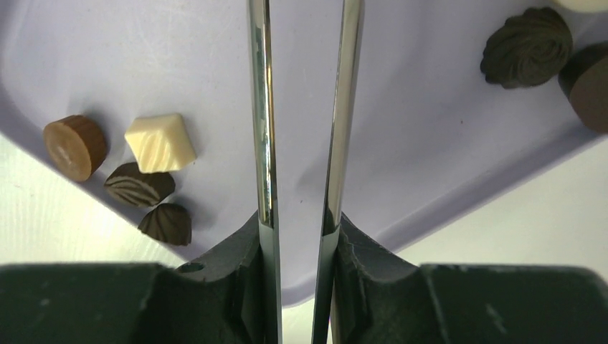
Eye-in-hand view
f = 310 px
[request] To pass between the cream block seen at <157, 137> and the dark swirl seen at <528, 46> without going around either, which side of the cream block seen at <157, 137> should the fingers skim past, left or right?
[reply] right
[request] Sliding a ruler held flat across the picture from its top edge downward, which of the dark swirl seen at <528, 46> or the cream block seen at <157, 137> does the ruler reach first?
[reply] the dark swirl
[request] If the cream block seen at <157, 137> is towed to the right on screen, is it being pulled toward the dark swirl seen at <528, 46>?
[reply] yes
[request] To get the tray seen at <115, 60> centred in the shot as soon as possible, should the camera turn left or right?
[reply] left
[request] With pixel rows counted downward from the top edge, which has the smaller row number, the cream block seen at <157, 137> or the dark swirl seen at <528, 46>?
[reply] the dark swirl
